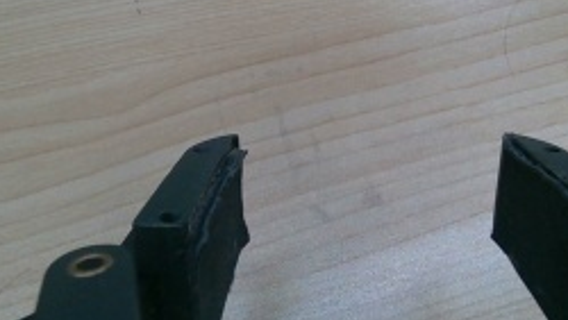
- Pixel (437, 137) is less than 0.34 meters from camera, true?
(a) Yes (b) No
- a
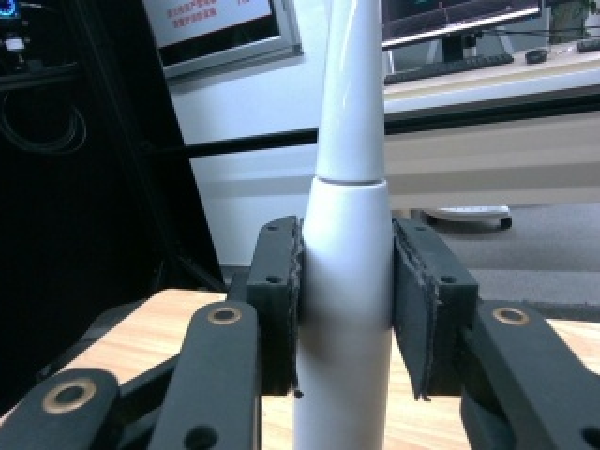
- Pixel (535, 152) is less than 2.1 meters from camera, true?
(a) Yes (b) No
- a
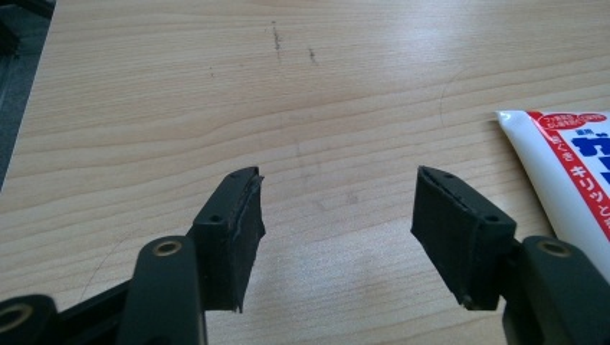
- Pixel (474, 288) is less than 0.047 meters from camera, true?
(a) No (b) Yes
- a
